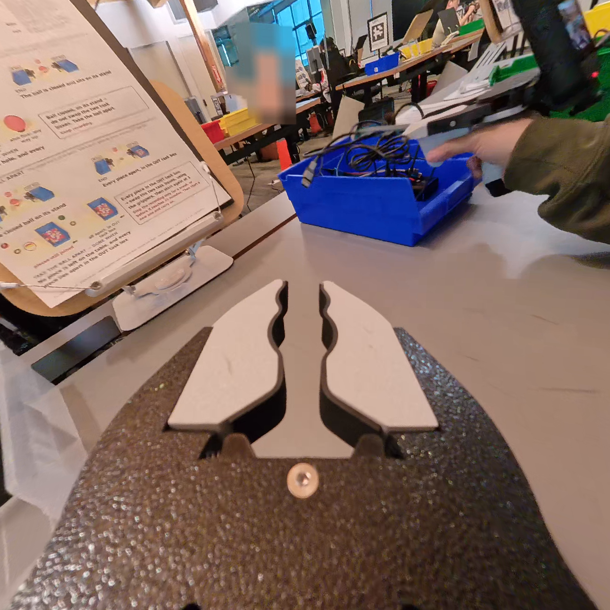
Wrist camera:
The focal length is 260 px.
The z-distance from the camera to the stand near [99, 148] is 34.7 centimetres.
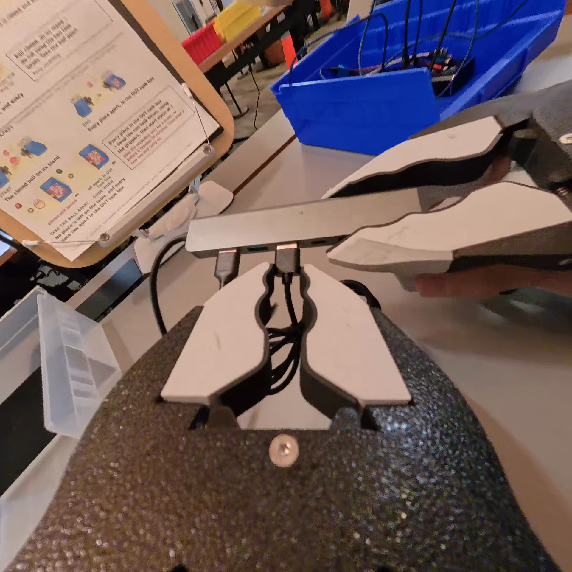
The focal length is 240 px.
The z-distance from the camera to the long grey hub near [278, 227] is 14.1 centimetres.
